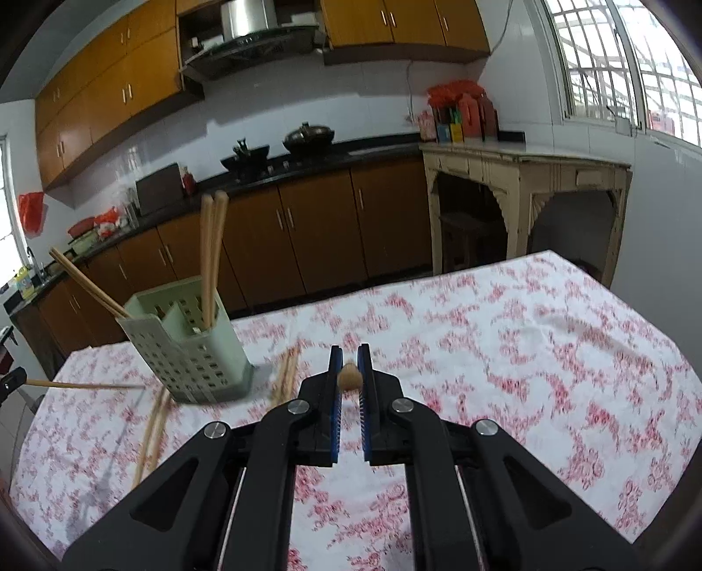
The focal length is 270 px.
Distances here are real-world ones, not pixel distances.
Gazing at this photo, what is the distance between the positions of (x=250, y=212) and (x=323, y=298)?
2.212ft

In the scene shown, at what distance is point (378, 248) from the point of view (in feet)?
5.096

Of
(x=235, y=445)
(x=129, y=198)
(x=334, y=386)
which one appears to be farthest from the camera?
(x=129, y=198)

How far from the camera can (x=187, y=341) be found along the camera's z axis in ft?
0.791

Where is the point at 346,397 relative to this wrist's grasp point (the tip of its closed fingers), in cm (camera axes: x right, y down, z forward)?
(-0.5, 8.8, 15.4)

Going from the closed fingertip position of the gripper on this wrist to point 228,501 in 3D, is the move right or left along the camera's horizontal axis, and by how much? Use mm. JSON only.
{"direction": "left", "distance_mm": 35}

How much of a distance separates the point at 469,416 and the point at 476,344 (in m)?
0.109

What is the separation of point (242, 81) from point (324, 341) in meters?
1.954

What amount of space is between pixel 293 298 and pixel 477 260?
1067 mm

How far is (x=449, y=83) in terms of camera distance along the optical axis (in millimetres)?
1499

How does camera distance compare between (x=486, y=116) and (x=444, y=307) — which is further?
(x=486, y=116)

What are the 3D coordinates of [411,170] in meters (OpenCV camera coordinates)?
(0.327, -0.622, 1.346)

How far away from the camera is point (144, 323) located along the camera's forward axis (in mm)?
222

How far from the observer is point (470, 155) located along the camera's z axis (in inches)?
32.80

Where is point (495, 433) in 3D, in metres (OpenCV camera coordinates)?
(0.042, 0.043, 0.062)

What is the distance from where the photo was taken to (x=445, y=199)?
1370 mm

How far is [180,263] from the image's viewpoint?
137.1 cm

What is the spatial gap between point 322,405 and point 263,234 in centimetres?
142.9

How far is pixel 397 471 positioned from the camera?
196 mm

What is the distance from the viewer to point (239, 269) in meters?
1.472

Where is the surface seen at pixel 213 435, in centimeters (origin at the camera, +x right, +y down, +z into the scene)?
(-4.0, 4.4, 6.2)

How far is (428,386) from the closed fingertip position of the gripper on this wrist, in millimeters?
185

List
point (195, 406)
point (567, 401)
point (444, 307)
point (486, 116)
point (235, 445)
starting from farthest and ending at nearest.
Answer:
point (486, 116) > point (444, 307) > point (195, 406) > point (567, 401) > point (235, 445)

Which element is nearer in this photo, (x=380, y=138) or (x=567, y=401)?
(x=567, y=401)

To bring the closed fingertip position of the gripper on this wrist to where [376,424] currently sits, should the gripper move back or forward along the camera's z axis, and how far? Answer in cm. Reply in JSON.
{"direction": "back", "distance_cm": 5.5}

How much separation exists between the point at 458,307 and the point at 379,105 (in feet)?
5.949
